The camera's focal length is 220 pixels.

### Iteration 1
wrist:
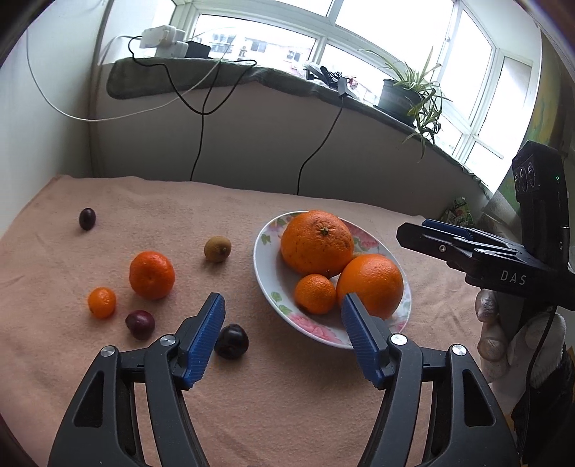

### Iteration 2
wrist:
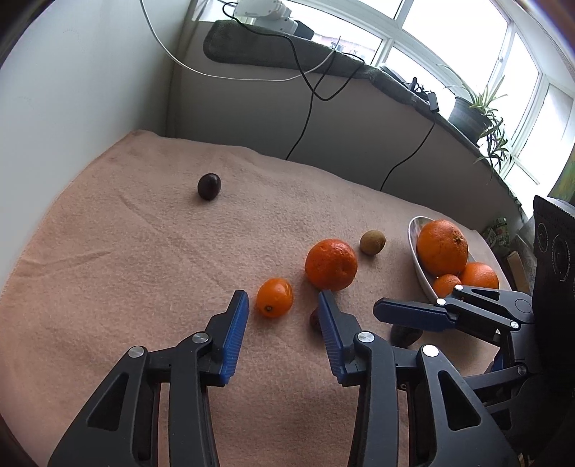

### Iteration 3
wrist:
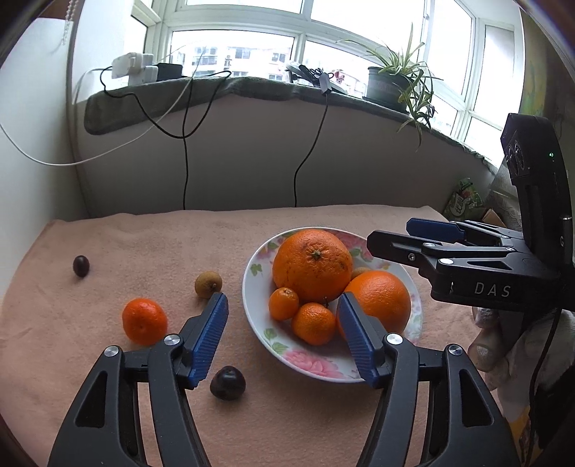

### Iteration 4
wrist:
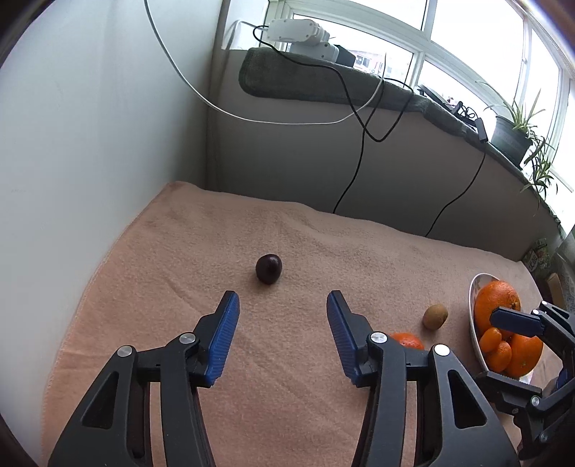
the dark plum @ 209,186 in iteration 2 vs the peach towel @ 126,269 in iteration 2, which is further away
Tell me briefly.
The dark plum, I'd say.
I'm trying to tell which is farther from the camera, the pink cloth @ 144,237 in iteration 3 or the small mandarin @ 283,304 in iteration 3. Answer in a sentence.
The pink cloth, it's more distant.
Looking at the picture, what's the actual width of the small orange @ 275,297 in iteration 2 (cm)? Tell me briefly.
Just about 2.4 cm.
